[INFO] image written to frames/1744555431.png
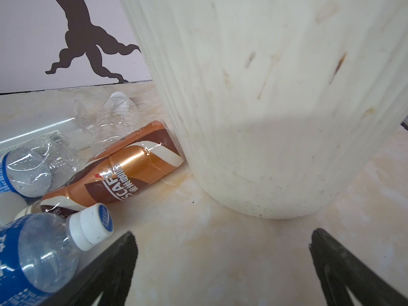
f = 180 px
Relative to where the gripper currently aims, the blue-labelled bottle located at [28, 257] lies 13.0 centimetres left and 3.6 centimetres down.
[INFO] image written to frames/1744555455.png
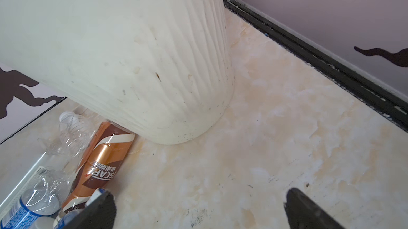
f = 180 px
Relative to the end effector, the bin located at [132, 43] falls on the left.
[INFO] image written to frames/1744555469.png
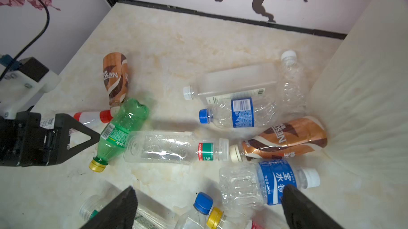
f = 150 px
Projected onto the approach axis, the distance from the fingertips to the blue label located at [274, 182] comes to 9.6 centimetres.
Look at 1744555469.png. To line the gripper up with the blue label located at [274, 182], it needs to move 10.3 centimetres right.
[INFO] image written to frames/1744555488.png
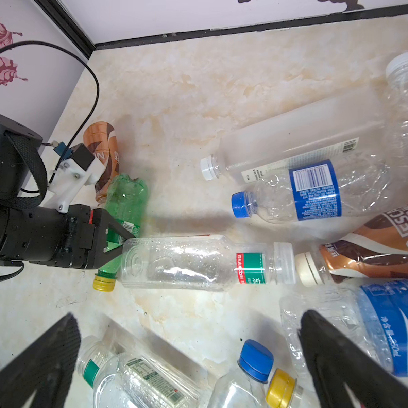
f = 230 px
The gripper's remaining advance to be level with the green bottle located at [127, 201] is 24.9 centimetres.
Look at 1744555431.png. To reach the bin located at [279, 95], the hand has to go right.
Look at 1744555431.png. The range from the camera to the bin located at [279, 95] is 8.2 centimetres.
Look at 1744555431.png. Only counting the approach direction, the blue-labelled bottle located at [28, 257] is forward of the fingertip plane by 1.5 centimetres.
